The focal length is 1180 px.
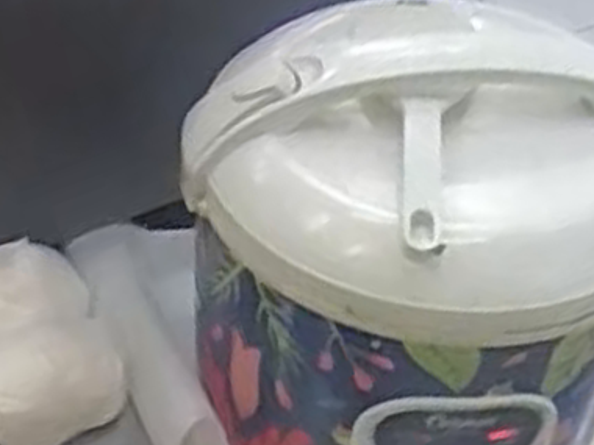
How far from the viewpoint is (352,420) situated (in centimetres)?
60.1

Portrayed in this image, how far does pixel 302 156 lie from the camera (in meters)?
0.596

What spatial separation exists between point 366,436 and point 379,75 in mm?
183

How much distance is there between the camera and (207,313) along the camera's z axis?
645 millimetres

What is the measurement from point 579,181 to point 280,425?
0.203 meters

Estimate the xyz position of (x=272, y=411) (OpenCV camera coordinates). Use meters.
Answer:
(-0.013, 0.102, 0.634)

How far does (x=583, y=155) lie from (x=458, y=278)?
9.7 centimetres

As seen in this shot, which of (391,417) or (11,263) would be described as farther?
(11,263)

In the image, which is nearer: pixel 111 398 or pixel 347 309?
pixel 347 309

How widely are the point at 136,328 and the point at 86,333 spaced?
1.32 inches

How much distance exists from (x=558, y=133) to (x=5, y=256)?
1.240ft

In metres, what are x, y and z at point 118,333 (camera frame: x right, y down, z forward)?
(-0.111, 0.069, 0.723)

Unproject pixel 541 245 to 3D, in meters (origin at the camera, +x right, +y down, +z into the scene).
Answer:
(0.112, 0.011, 0.550)

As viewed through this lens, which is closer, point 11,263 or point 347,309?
point 347,309

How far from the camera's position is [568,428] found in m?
0.625

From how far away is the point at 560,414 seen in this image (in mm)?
610

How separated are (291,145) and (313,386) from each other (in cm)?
12.3

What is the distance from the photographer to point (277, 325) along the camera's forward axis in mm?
591

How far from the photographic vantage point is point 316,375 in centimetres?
59.8

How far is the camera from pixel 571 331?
558mm

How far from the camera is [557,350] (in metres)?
0.562
